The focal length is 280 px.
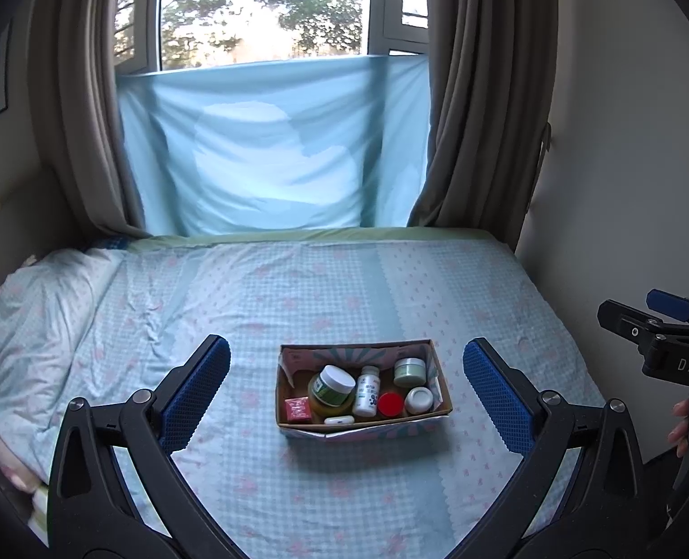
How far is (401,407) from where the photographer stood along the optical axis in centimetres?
49.8

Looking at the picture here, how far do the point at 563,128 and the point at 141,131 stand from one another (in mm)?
1634

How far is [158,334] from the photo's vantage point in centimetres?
61.3

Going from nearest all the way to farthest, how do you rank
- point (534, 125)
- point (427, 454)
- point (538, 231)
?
point (427, 454)
point (534, 125)
point (538, 231)

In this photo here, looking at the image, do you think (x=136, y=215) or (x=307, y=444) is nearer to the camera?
(x=307, y=444)

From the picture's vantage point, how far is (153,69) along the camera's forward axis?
0.682 metres

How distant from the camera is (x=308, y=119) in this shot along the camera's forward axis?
87.9 centimetres

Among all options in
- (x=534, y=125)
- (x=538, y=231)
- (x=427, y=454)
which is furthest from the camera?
(x=538, y=231)

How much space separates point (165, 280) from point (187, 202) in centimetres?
43.3

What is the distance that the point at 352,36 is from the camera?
29.68 inches

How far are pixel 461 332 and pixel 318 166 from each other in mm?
781

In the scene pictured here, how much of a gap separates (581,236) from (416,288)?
0.608 meters

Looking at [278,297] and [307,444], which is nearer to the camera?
[307,444]

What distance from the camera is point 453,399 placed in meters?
0.543

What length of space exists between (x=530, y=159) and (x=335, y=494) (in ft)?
3.746

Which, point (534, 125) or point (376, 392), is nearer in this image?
point (376, 392)

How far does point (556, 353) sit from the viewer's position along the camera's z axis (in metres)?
0.593

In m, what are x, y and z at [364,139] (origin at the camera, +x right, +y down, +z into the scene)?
(0.077, -0.530, 0.945)

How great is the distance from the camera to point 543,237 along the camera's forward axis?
0.842m

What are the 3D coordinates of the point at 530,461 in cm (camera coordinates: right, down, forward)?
(4.6, 4.7, 4.6)

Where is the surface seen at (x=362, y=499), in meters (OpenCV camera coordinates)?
(0.032, 0.403, 0.381)

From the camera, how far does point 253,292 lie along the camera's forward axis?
758mm

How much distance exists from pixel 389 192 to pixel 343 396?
2.825 ft
